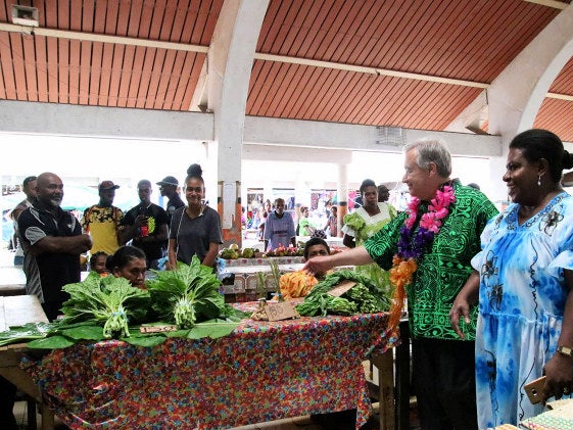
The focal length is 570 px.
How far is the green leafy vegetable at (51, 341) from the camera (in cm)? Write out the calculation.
Edge pixels: (27, 345), (74, 341)
True span ≈ 22.0 cm
Span in the image = √((74 - 27)² + (345 - 341)²) = 47 px
Depth = focal length · true span / span in the image = 570 · 22.0 / 47 = 266.8 cm
